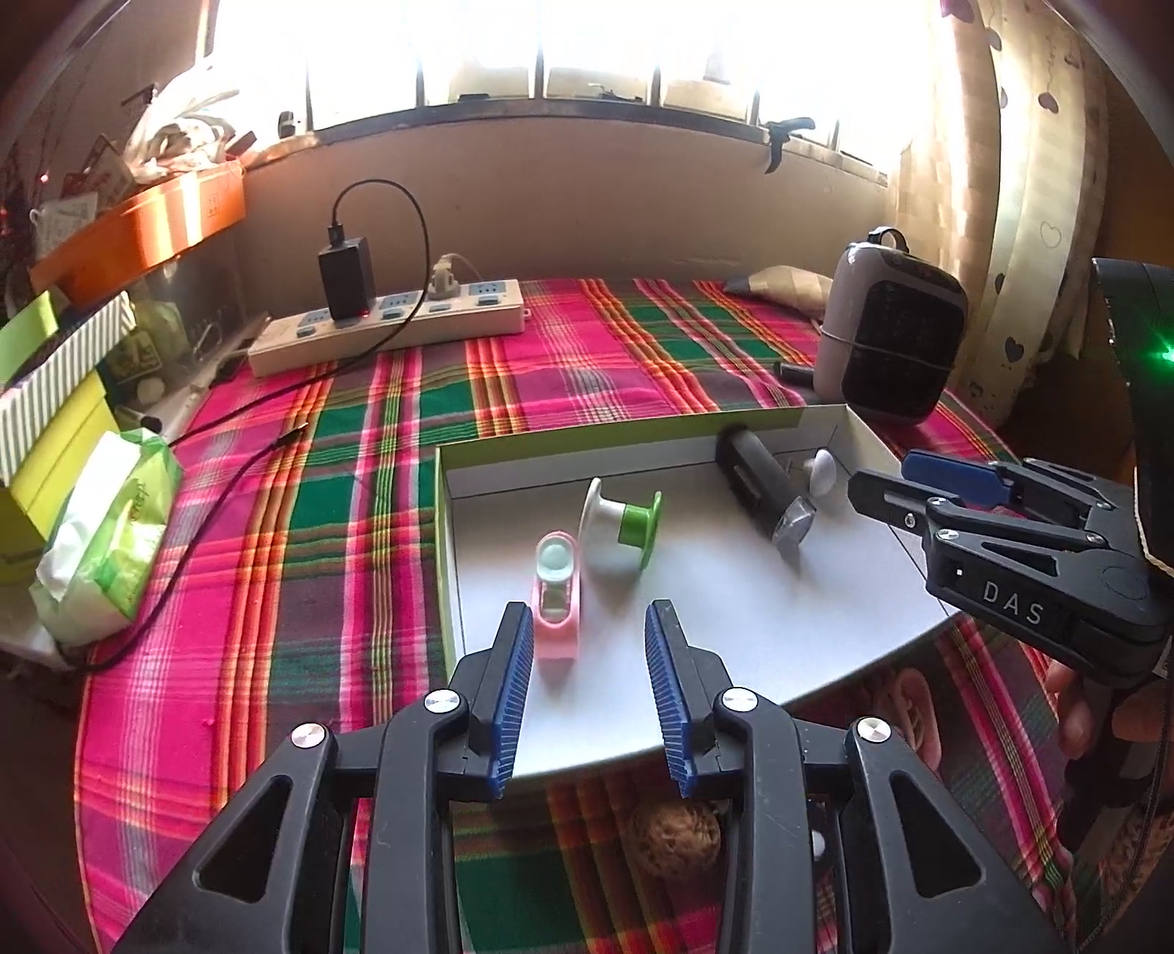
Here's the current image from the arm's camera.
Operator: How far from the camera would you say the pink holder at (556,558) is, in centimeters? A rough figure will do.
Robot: Roughly 17 cm from the viewpoint.
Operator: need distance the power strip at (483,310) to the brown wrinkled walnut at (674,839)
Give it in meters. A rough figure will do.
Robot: Estimated: 0.36 m.
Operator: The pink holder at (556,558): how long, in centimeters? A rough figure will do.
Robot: I'd say 5 cm.
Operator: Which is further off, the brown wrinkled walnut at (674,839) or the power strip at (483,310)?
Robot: The power strip is more distant.
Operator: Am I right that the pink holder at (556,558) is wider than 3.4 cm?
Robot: No.
